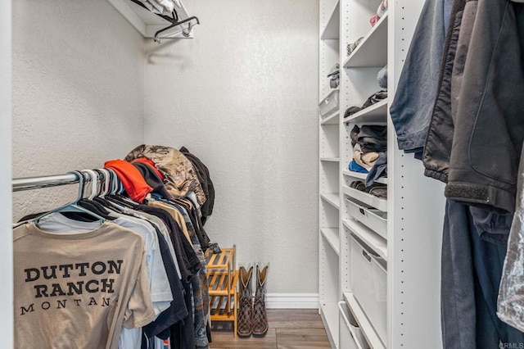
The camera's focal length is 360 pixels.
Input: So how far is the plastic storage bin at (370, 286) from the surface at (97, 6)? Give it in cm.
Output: 186.2
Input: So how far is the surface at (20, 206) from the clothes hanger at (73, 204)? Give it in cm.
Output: 36.3
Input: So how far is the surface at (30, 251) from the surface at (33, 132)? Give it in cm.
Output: 55.8
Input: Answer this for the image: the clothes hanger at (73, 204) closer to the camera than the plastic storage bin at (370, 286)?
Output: yes
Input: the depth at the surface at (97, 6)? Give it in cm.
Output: 184.3
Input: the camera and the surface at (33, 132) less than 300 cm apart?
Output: yes
